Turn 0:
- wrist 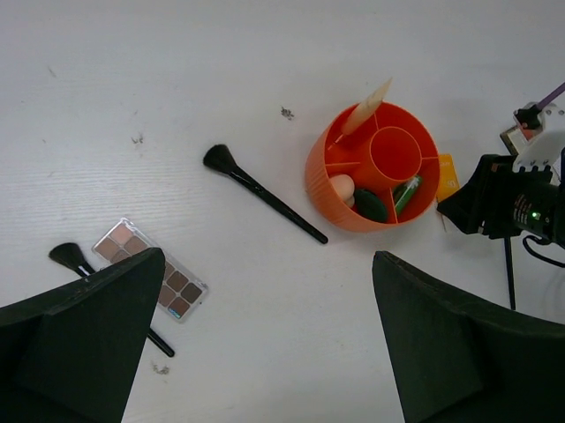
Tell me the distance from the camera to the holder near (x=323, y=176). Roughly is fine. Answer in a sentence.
The camera depth at the holder near (x=323, y=176) is 38 centimeters.
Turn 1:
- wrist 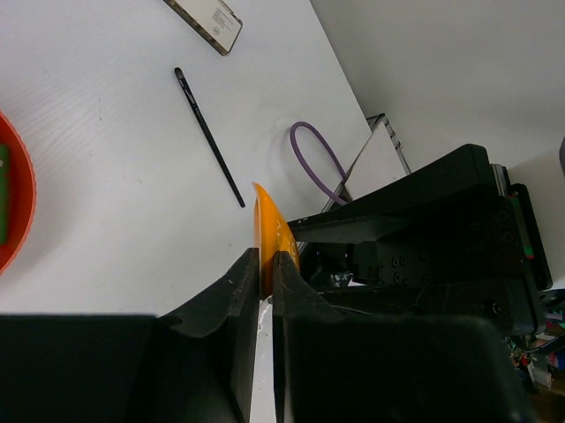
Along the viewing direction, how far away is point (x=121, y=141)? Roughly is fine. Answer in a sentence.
Point (x=121, y=141) has a depth from the camera of 33 centimeters.
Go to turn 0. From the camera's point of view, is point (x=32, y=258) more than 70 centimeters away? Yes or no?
no
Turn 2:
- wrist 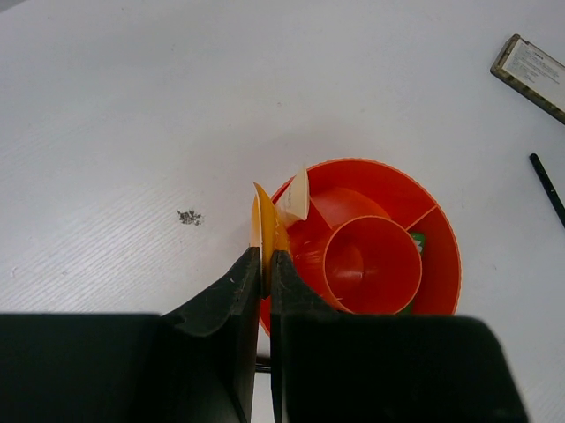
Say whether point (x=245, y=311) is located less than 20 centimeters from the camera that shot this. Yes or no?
yes
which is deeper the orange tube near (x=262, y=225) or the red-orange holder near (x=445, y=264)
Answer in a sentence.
Of the orange tube near (x=262, y=225) and the red-orange holder near (x=445, y=264), the one sitting further away is the red-orange holder.
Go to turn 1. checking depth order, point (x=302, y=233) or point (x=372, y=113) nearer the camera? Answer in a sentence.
Of point (x=302, y=233) and point (x=372, y=113), the lower depth value goes to point (x=302, y=233).
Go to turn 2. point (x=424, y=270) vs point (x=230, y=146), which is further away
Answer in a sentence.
Between point (x=424, y=270) and point (x=230, y=146), the object deeper in the scene is point (x=230, y=146).
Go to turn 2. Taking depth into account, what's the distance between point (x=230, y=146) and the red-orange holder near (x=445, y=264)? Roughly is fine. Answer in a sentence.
The distance separating point (x=230, y=146) and the red-orange holder near (x=445, y=264) is roughly 21 centimeters.
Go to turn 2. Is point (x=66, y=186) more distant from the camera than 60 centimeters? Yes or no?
no
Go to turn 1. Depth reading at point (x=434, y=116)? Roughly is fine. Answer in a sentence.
In camera coordinates, point (x=434, y=116) has a depth of 65 centimeters.
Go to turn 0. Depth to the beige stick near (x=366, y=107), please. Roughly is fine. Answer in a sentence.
From the lens, the beige stick near (x=366, y=107) is about 37 centimeters away.
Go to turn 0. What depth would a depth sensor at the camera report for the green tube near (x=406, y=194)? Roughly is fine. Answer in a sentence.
From the lens, the green tube near (x=406, y=194) is about 42 centimeters away.
